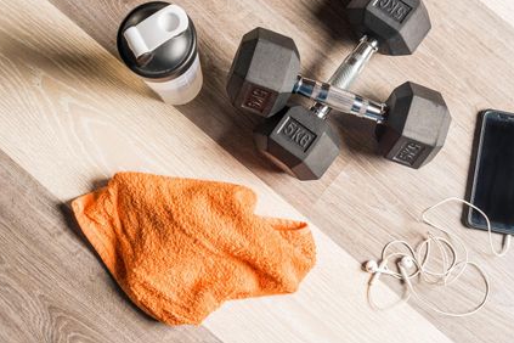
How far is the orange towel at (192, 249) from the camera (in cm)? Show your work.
Endpoints: (72, 215), (315, 244)
Physical size ≈ 36.7 cm
Apparent size = sqrt((315 - 72)^2 + (244 - 215)^2) = 245 px
Focal length ≈ 540 px
Distance from the camera = focal length * physical size / apparent size = 540 * 36.7 / 245 = 80.9 cm
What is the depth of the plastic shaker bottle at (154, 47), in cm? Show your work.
Endpoints: (164, 1), (165, 102)
Physical size ≈ 12.2 cm
Apparent size = sqrt((165 - 164)^2 + (102 - 1)^2) = 101 px
Distance from the camera = focal length * physical size / apparent size = 540 * 12.2 / 101 = 65.2 cm
